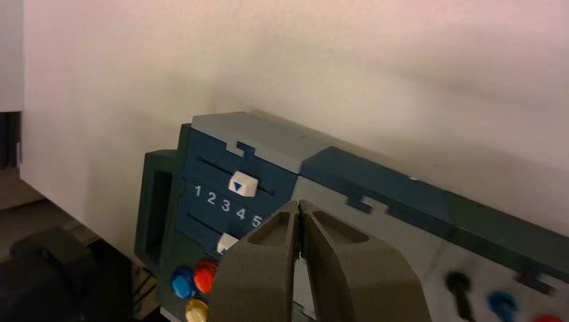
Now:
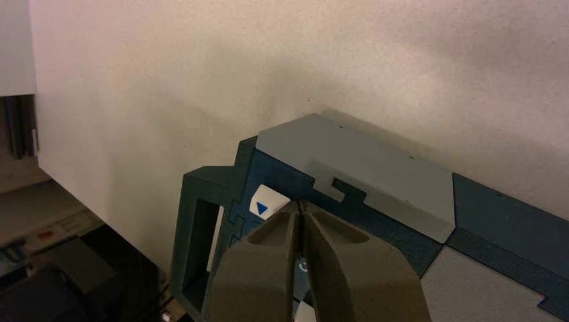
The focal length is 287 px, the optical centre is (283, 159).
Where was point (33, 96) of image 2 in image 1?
[20, 113]
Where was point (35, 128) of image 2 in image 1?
[19, 141]
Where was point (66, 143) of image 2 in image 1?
[49, 154]
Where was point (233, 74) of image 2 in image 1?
[185, 88]
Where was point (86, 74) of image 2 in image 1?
[70, 93]
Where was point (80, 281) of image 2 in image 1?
[62, 253]
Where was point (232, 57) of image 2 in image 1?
[184, 76]
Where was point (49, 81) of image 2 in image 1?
[36, 100]
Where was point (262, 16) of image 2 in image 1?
[204, 47]
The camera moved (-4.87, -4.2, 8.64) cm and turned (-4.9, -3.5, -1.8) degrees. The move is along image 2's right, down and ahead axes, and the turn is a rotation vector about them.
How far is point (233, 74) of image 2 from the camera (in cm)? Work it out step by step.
Match in image 1: (185, 88)
Lens distortion: small
Corrected for the turn = (185, 88) rotated by (4.9, 3.5, 1.8) degrees = (205, 60)
Shift in x = 205 − 233 = -28 px
Pixels from centre = 205 − 283 = -78 px
Depth = (focal length × move right − pixels from centre × move ahead) / shift = (287 × (-4.87) − (-78) × 8.64) / (-28) = (-1397.69 − (-673.92)) / (-28) = -723.77 / (-28) = 25.8 cm
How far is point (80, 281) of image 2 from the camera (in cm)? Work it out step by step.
Match in image 1: (62, 253)
Lens distortion: small
Corrected for the turn = (62, 253) rotated by (4.9, 3.5, 1.8) degrees = (91, 217)
Shift in y = 217 − 281 = -64 px
Pixels from centre = 217 − 159 = 58 px
Depth = (focal length × move down − pixels from centre × move ahead) / shift = (287 × (-4.2) − 58 × 8.64) / (-64) = (-1205.4 − 501.12) / (-64) = -1706.52 / (-64) = 26.7 cm
